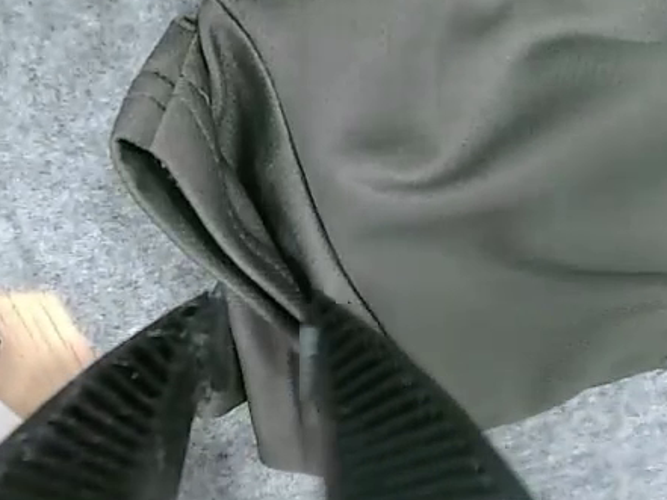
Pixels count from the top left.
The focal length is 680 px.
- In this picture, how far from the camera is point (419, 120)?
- 15.2 centimetres
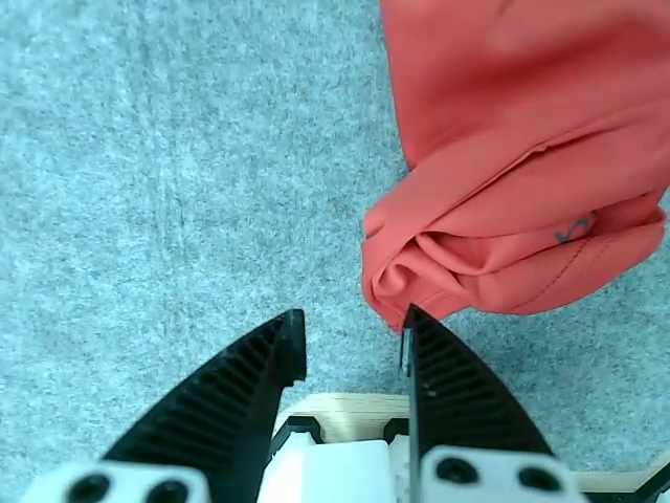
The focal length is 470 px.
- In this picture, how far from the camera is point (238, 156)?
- 19.8 centimetres
